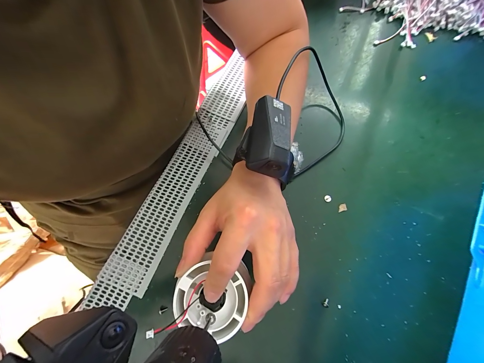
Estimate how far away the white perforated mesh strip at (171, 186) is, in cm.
27.3
